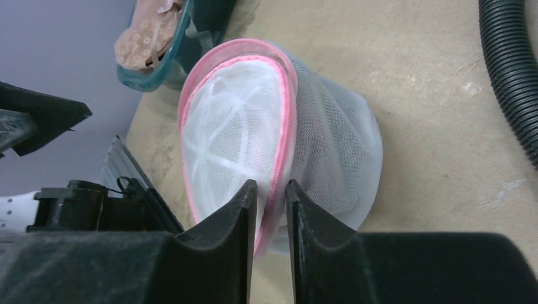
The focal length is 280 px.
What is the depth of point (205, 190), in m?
0.187
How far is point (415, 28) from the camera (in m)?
0.242
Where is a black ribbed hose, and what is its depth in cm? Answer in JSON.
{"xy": [509, 54], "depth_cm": 17.7}
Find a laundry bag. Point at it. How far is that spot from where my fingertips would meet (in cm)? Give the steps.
Where the fingertips would meet: pixel (271, 184), depth ≈ 15.0 cm
Laundry bag: pixel (277, 126), depth ≈ 15.1 cm
Ahead = object depth - fingertip depth = 15.1 - 15.0 = 0.1 cm
Right of the fingertips ≈ 0.3 cm
Down from the fingertips ≈ -3.1 cm
Distance = sqrt(ahead^2 + right^2 + down^2) = sqrt(0.1^2 + 0.3^2 + (-3.1)^2) = 3.1 cm
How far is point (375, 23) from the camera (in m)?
0.270
